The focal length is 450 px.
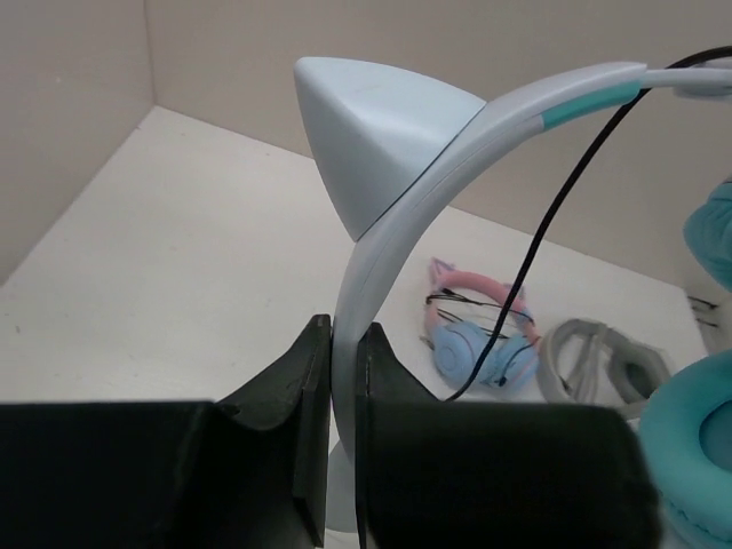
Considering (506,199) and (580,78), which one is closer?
(580,78)

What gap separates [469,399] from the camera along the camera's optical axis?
0.623m

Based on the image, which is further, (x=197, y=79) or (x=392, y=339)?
(x=197, y=79)

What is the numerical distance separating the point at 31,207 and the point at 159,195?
16.6 centimetres

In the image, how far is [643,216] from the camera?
79.2 centimetres

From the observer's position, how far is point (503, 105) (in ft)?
0.353

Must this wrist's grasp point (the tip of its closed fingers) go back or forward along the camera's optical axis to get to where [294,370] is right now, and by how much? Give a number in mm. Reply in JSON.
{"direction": "back", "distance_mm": 51}

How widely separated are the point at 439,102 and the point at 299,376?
0.075 m

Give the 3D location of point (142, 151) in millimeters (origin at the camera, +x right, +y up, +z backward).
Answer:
(-357, 203, -711)

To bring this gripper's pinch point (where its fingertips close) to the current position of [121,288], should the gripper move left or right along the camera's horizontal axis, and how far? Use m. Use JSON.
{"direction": "left", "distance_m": 0.305}

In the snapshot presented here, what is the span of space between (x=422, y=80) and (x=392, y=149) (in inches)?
0.94

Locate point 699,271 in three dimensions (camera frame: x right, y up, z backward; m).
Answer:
(0.656, 0.014, -0.874)

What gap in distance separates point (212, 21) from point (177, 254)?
34.6cm

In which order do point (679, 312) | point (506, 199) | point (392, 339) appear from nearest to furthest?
point (392, 339) < point (506, 199) < point (679, 312)

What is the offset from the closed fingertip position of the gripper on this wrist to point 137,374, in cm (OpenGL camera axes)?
(-25.7, -9.4, -36.5)

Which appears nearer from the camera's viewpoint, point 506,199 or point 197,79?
point 197,79

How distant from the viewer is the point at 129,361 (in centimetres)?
52.1

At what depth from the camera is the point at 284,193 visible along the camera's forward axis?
746 millimetres

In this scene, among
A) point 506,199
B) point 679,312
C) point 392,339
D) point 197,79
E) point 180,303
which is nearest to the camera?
point 180,303

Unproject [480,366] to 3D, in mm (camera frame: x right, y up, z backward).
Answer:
(149, -114, -583)

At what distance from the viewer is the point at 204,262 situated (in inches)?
24.68

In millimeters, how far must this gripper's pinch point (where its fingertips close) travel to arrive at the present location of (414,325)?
526

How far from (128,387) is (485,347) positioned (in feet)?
1.427

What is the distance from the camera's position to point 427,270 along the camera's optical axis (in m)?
0.739

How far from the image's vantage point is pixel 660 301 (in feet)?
2.853

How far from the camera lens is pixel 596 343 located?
0.719 m

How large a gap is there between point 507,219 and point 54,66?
0.723 metres
